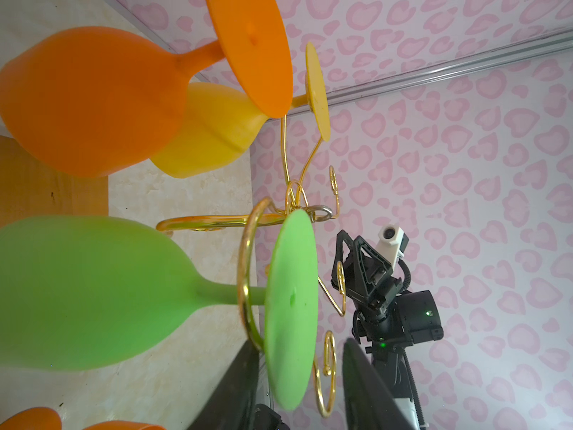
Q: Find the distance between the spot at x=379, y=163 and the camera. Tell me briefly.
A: The camera is 0.730 metres from the spot at x=379, y=163.
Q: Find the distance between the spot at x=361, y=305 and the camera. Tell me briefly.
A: The camera is 0.372 metres from the spot at x=361, y=305.
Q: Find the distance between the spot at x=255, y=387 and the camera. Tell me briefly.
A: The camera is 0.088 metres from the spot at x=255, y=387.
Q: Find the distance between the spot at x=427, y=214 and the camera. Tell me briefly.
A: The camera is 0.681 metres from the spot at x=427, y=214.
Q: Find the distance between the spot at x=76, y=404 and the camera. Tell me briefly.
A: The camera is 0.319 metres from the spot at x=76, y=404.
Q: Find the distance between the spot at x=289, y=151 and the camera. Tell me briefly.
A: The camera is 0.833 metres from the spot at x=289, y=151.
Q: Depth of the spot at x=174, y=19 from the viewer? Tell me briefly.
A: It's roughly 0.484 metres from the lens.
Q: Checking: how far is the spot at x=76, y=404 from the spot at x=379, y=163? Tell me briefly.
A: Roughly 0.784 metres.
